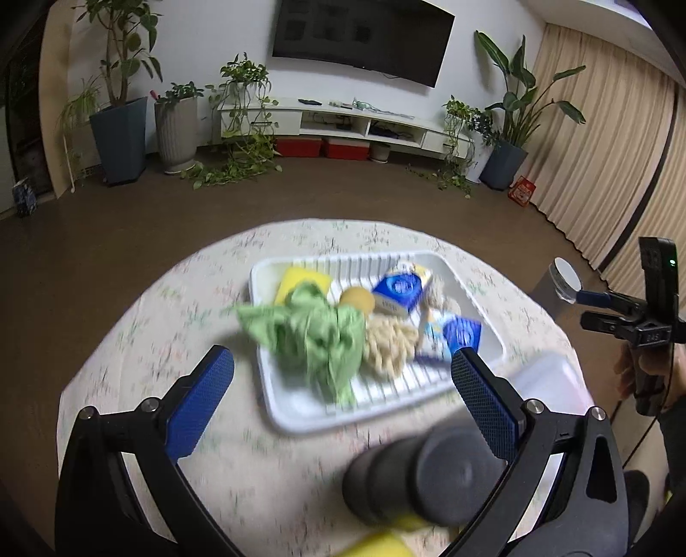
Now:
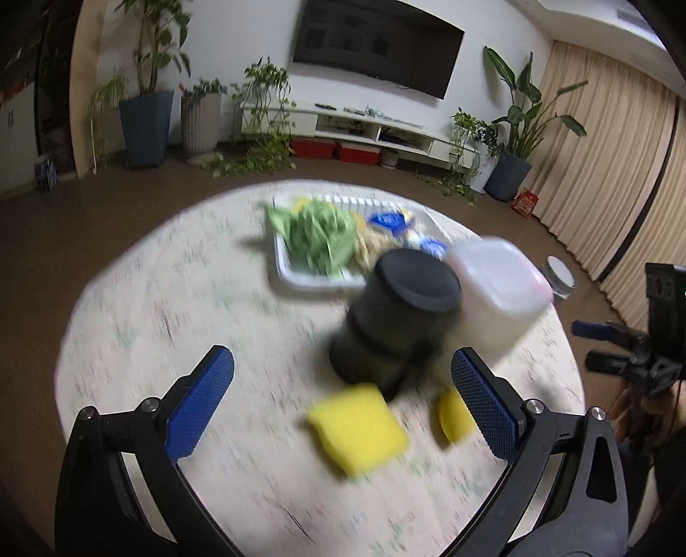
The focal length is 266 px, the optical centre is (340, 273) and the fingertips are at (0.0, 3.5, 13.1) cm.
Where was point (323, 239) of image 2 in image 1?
[322, 360]
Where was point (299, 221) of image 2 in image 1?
[287, 328]
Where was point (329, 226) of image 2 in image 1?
[328, 341]
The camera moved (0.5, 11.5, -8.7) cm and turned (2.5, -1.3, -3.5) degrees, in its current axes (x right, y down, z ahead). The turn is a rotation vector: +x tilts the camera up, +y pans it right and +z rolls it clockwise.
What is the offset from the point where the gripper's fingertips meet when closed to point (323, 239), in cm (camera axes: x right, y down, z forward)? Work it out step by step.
In image 1: (322, 360)
Lens distortion: small
Without the rotation = (322, 360) rotated by (-2.5, 1.3, 3.5) degrees = (322, 372)
Disparity in y = 372 - 239 = 133 px
Pixels from centre = 372 - 273 = 99 px
Depth = (focal length * move down - pixels from centre * move ahead) / disparity = (266 * 11.5 - 99 * (-8.7)) / 133 = (3059 - (-861.3)) / 133 = 3920.3 / 133 = 29.5 cm
Right of the camera = (x - centre x) * depth / focal length = (323 - 340) * 29.5 / 266 = -1.9 cm
Down from the camera = (y - centre y) * depth / focal length = (239 - 273) * 29.5 / 266 = -3.8 cm
From the fingertips = (right, down, depth) - fingertips = (-1.9, -3.8, 29.5) - (0.0, 3.5, 13.1) = (-1.9, -7.3, 16.4) cm
Would the fingertips close on that exact spot? no
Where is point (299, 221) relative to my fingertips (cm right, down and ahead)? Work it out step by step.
In image 1: (287, 328)
Lens distortion: small
Without the rotation = (287, 328) rotated by (-2.5, 1.3, 3.5) degrees = (289, 337)
Disparity in y = 337 - 221 = 116 px
Pixels from centre = 337 - 273 = 64 px
Depth = (focal length * move down - pixels from centre * move ahead) / disparity = (266 * 11.5 - 64 * (-8.7)) / 116 = (3059 - (-556.8)) / 116 = 3615.8 / 116 = 31.2 cm
Right of the camera: about -4.9 cm
Down from the camera: about -6.3 cm
From the fingertips = (right, down, depth) - fingertips = (-4.9, -6.3, 31.2) - (0.0, 3.5, 13.1) = (-4.9, -9.8, 18.1) cm
Would the fingertips close on that exact spot? no
